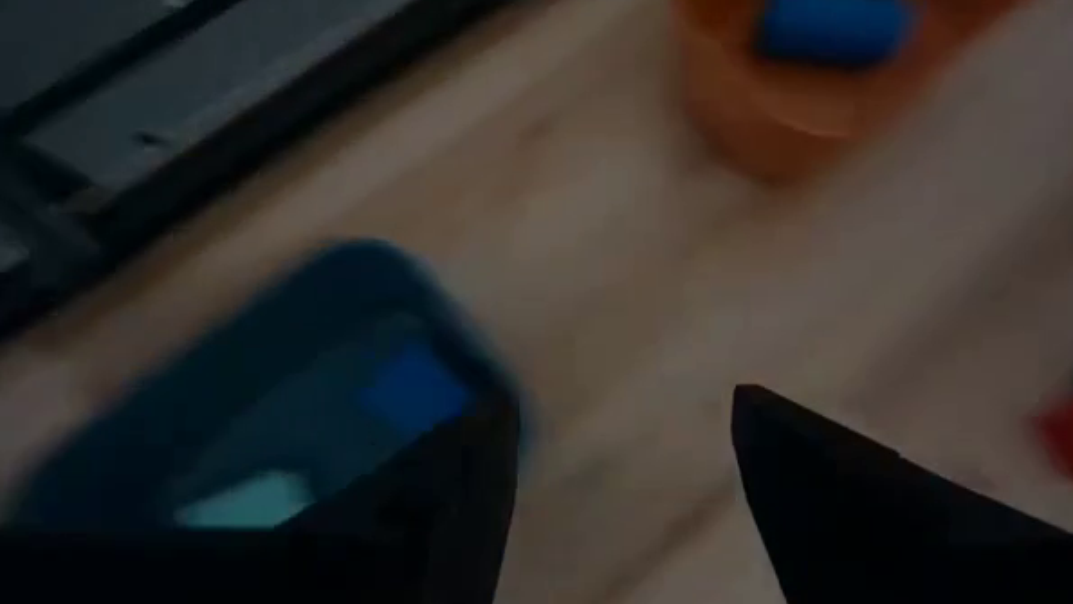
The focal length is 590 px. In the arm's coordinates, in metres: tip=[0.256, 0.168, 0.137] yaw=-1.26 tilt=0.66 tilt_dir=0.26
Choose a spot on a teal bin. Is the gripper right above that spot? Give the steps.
Teal bin: at (271, 417)
Where the gripper would land: (594, 464)
Error right in the image ≈ -0.136 m
Error up in the image ≈ 0.019 m
Image right, in the arm's axes = (cos(yaw), sin(yaw)) = (cos(-1.26), sin(-1.26)) = (0.306, -0.952)
Image up, in the arm's axes = (-sin(yaw), cos(yaw)) = (0.952, 0.306)
Move = error right × image right + error up × image up = -0.136 × (0.306, -0.952) + 0.019 × (0.952, 0.306) = (-0.024, 0.135) m
Target = tip + move = (0.256, 0.168) + (-0.024, 0.135) = (0.232, 0.303) m
Length of the move = √((-0.024)² + 0.135²) = 0.137 m
Lined up (within 0.02 m)? 0.137 ≥ 0.02, so no
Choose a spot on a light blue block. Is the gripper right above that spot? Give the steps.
Light blue block: at (235, 503)
Where the gripper would land: (594, 464)
Error right in the image ≈ -0.146 m
Error up in the image ≈ -0.015 m
Image right, in the arm's axes = (cos(yaw), sin(yaw)) = (cos(-1.26), sin(-1.26)) = (0.306, -0.952)
Image up, in the arm's axes = (-sin(yaw), cos(yaw)) = (0.952, 0.306)
Move = error right × image right + error up × image up = -0.146 × (0.306, -0.952) + (-0.015) × (0.952, 0.306) = (-0.059, 0.134) m
Target = tip + move = (0.256, 0.168) + (-0.059, 0.134) = (0.197, 0.302) m
Length of the move = √((-0.059)² + 0.134²) = 0.146 m
Lined up (within 0.02 m)? 0.146 ≥ 0.02, so no
